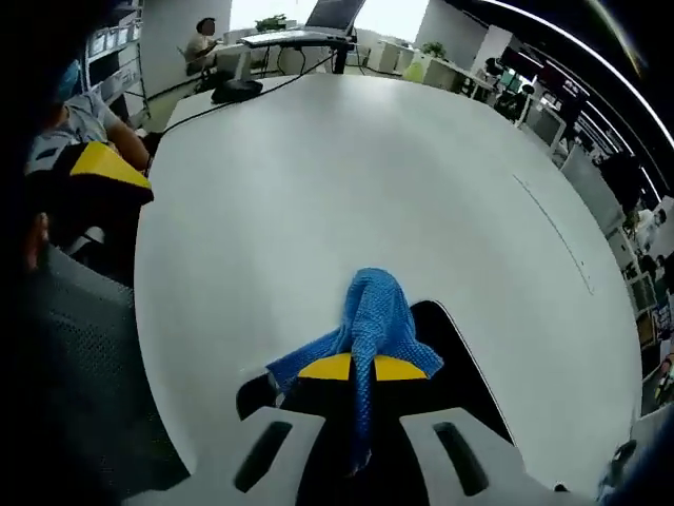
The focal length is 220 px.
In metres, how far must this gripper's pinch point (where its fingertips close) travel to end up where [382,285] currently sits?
0.04

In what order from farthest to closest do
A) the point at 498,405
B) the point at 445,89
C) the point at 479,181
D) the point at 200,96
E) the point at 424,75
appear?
the point at 445,89, the point at 424,75, the point at 200,96, the point at 479,181, the point at 498,405

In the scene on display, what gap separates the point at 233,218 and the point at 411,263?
0.15m

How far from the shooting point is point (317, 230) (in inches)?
6.89

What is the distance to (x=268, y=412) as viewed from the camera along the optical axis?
5.4 centimetres

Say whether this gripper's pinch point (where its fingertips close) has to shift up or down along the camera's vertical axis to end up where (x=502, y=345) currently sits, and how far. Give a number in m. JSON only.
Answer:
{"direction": "down", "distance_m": 0.023}

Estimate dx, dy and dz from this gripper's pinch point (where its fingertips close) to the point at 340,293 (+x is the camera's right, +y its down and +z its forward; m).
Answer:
(-0.018, -0.030, 0.024)

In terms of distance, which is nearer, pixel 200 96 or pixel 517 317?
pixel 517 317

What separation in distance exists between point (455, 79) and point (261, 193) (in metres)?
4.38

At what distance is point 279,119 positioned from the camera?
0.26 metres

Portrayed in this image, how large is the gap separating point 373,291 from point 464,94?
4.56 metres

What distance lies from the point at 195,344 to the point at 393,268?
0.511 ft

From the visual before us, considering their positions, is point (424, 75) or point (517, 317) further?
point (424, 75)

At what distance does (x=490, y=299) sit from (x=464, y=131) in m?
0.40

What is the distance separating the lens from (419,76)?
100.48 inches

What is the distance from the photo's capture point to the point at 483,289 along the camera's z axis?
0.18m

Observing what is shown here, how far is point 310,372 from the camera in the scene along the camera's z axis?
81 millimetres

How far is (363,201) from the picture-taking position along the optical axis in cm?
20.0

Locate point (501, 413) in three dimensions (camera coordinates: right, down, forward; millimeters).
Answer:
(125, 130, 116)

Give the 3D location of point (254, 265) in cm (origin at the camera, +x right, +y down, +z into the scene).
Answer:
(-6.9, 0.6, 15.1)

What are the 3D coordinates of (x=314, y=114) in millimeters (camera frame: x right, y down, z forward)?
(-54, -213, 282)

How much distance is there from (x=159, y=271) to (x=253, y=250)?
8.7 centimetres

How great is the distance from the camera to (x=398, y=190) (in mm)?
219

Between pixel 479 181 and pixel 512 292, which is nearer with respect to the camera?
pixel 512 292

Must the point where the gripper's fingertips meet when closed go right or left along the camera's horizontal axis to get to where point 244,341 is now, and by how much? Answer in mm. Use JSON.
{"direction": "left", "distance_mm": 78}

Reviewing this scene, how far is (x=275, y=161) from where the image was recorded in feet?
0.69

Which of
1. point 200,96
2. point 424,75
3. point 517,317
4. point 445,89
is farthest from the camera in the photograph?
point 445,89
